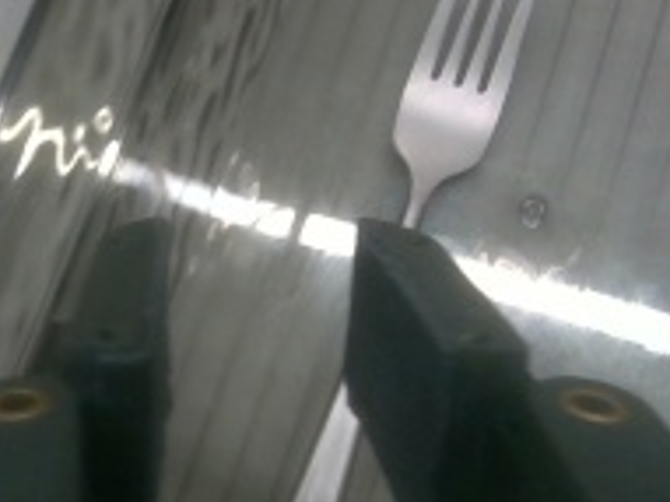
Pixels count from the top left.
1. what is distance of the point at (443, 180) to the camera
19.5 cm.
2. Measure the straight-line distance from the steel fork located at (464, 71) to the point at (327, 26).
3.7 cm.
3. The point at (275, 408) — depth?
18.3 cm.
